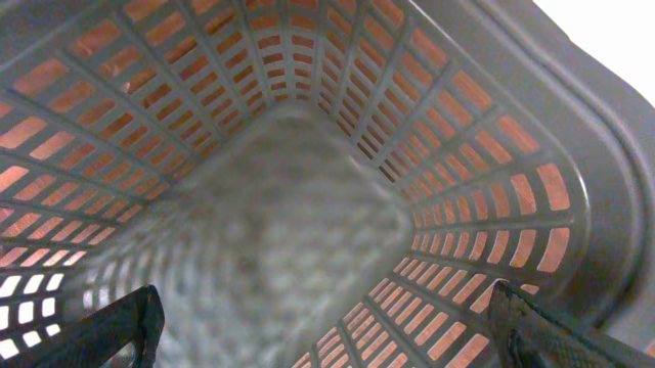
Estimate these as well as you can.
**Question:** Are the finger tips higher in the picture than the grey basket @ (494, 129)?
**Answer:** no

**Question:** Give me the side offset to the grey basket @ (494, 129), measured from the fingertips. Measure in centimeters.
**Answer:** right 9.7 centimetres

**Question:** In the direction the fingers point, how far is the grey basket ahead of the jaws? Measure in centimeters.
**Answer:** 11.6 centimetres

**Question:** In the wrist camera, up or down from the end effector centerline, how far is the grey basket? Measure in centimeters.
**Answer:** up 1.7 centimetres

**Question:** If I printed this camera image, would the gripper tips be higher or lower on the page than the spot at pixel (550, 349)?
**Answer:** higher

